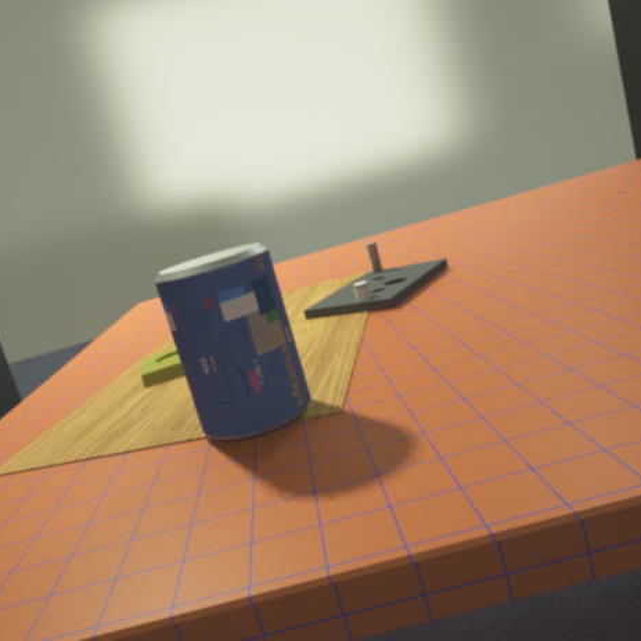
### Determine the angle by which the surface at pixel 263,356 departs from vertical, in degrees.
0 deg

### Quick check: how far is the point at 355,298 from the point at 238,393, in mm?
307 millimetres

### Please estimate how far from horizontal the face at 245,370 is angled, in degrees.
90 deg

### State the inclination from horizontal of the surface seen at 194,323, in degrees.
90 deg

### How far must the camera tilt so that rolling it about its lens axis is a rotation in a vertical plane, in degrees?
12 deg

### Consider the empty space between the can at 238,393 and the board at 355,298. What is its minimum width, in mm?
206 millimetres

